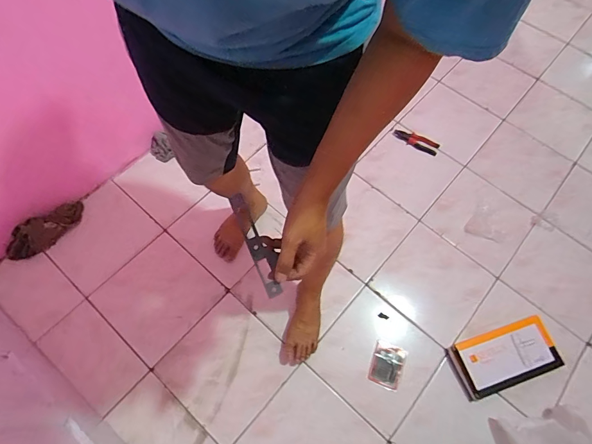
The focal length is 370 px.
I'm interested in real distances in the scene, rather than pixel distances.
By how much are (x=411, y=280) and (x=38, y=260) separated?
1.156 metres

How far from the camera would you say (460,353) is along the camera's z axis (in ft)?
3.409

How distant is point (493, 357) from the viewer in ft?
3.369

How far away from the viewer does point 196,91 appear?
659 millimetres

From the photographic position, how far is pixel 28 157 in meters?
0.980

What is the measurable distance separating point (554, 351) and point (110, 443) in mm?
1187

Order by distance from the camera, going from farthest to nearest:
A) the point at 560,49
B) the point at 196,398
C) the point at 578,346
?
1. the point at 560,49
2. the point at 578,346
3. the point at 196,398

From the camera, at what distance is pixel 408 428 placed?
99.9 cm

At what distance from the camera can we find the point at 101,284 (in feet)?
3.666

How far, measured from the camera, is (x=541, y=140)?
144.9 cm

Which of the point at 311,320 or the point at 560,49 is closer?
the point at 311,320

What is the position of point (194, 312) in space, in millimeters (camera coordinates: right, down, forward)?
(-300, 270, 1098)

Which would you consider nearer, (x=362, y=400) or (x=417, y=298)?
(x=362, y=400)

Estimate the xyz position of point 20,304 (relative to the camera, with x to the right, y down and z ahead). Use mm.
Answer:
(-800, 240, 1076)

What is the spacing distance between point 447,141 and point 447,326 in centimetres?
70.6

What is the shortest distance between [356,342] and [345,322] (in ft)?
0.213

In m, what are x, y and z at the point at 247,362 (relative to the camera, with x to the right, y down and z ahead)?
(-0.135, 0.391, 1.031)

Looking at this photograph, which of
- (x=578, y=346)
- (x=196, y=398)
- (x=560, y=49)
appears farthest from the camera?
(x=560, y=49)

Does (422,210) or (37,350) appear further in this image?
(422,210)

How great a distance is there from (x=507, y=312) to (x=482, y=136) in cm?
68.4

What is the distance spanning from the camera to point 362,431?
96.8cm

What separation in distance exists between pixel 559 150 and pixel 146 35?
4.925ft

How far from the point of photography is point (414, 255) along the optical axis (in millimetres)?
1198
